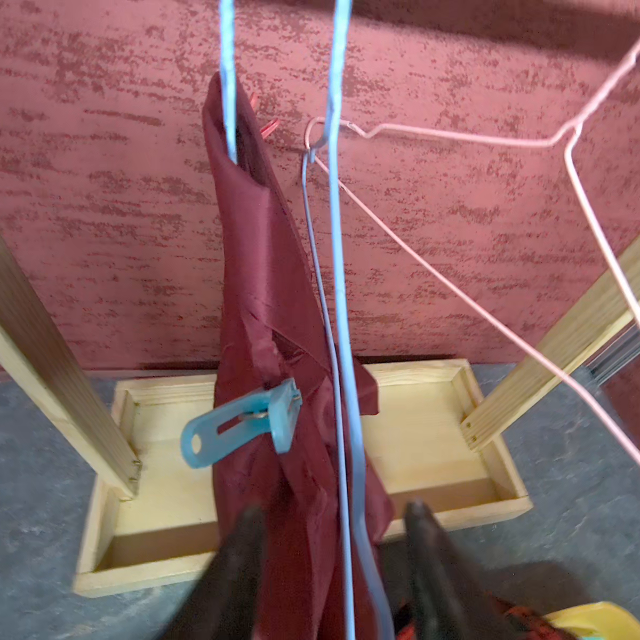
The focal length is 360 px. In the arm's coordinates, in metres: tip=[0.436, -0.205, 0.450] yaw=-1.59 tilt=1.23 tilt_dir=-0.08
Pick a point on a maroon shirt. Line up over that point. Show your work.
Maroon shirt: at (268, 311)
Spot straight below the gripper: (264, 639)
Gap right in the picture ≈ -0.025 m
Gap up in the picture ≈ 0.062 m
Picture right, in the arm's axes = (cos(yaw), sin(yaw)) = (cos(-1.59), sin(-1.59)) = (-0.019, -1.000)
Picture up, in the arm's axes = (-sin(yaw), cos(yaw)) = (1.000, -0.019)
Move = gap right * picture right + gap up * picture up = -0.025 * (-0.019, -1.000) + 0.062 * (1.000, -0.019) = (0.062, 0.024) m
Target = tip + move = (0.436, -0.205) + (0.062, 0.024) = (0.498, -0.181) m
Length of the move = sqrt(0.062^2 + 0.024^2) = 0.066 m
Already lined up (within 0.02 m)? 0.066 >= 0.02, so no
